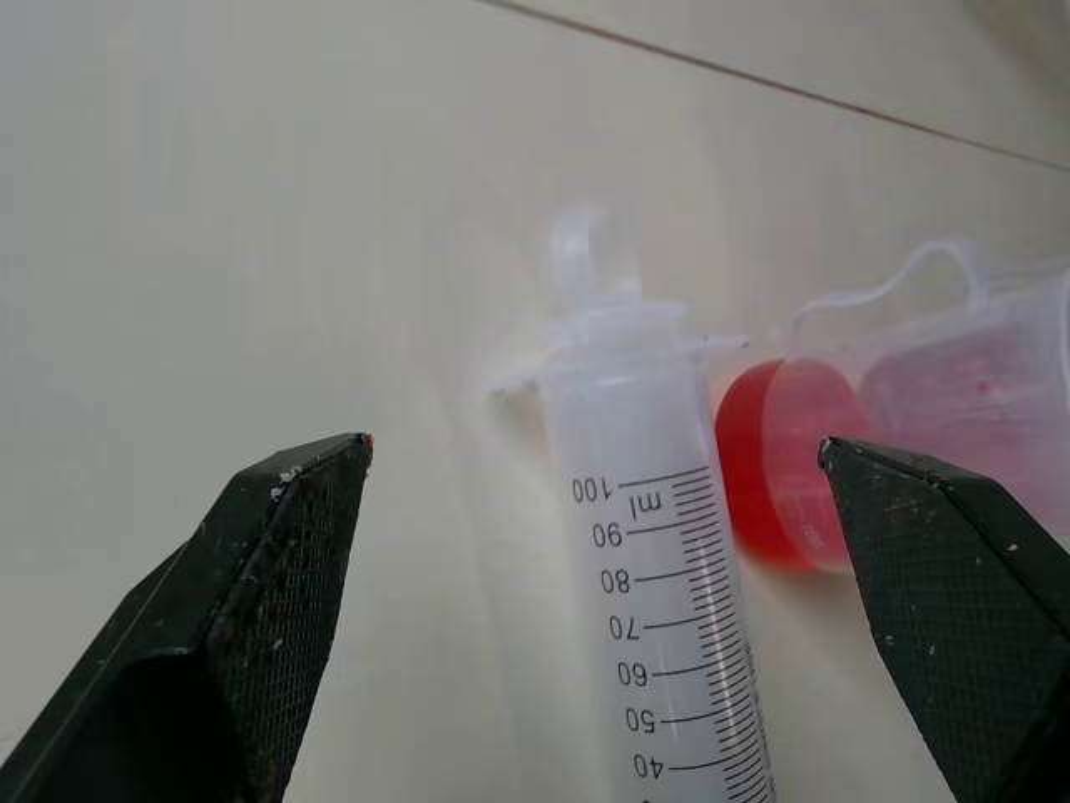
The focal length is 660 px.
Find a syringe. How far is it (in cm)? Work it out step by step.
Position in the image: (661, 551)
Edge pixels: (566, 524), (722, 499)
Size in pixels = √((722 − 566)² + (524 − 499)²) = 158 px
Real size ≈ 3.7 cm
Depth = focal length × real size / size in pixels = 660 × 3.7 / 158 = 15.5 cm
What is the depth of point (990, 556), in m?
0.066
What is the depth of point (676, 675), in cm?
14.5
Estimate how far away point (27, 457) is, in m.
0.107
